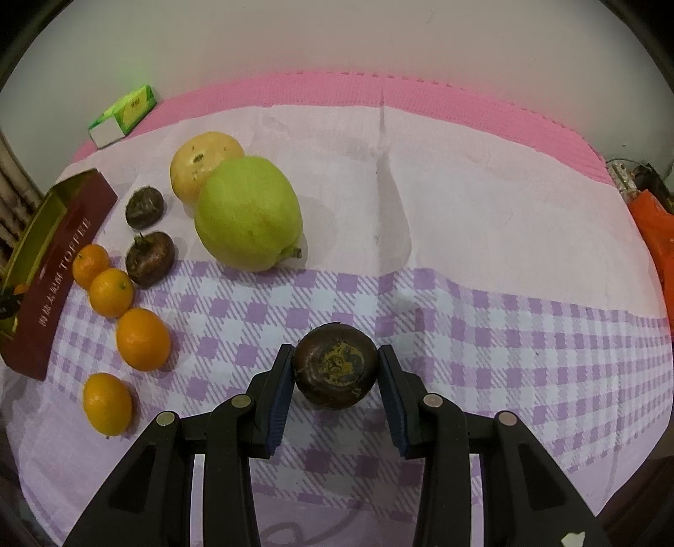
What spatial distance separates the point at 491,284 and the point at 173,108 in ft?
1.781

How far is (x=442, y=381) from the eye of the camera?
11.3cm

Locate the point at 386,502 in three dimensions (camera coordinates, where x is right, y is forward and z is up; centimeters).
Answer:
(2.7, 10.0, -11.4)

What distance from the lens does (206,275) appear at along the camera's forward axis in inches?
6.39

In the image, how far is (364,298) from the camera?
0.507 ft

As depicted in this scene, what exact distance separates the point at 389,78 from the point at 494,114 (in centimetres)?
17.9

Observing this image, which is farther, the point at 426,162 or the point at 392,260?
the point at 426,162

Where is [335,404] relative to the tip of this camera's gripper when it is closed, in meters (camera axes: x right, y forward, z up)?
(-0.001, -0.026, -0.014)

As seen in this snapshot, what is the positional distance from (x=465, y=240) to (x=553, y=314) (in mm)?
94

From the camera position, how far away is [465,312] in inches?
5.73

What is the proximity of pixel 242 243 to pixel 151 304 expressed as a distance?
0.323 ft

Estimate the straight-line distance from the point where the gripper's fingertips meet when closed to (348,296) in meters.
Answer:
0.040

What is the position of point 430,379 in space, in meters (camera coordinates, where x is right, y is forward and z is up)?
(0.045, 0.113, -0.044)

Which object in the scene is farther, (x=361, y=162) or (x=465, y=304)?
(x=361, y=162)

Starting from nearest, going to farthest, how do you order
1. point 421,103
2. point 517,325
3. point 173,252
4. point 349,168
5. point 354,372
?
point 354,372 < point 517,325 < point 173,252 < point 349,168 < point 421,103

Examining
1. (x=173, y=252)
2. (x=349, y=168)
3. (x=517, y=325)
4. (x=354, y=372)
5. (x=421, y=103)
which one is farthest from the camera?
(x=421, y=103)

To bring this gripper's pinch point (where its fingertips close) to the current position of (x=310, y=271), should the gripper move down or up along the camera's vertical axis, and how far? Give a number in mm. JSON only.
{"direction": "up", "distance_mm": 46}

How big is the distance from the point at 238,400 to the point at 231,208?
8.7 centimetres

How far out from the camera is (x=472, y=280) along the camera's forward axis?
6.26 inches

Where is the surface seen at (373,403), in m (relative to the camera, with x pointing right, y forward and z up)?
(0.020, 0.127, -0.062)

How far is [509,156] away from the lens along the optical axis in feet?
0.764

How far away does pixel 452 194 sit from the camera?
0.195 meters

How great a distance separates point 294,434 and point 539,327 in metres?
0.176

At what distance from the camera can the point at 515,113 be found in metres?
0.291

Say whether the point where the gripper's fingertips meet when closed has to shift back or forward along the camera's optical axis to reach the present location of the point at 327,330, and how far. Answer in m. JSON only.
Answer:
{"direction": "back", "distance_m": 0.018}

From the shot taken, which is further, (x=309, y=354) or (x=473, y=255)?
(x=473, y=255)

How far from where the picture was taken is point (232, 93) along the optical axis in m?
0.313
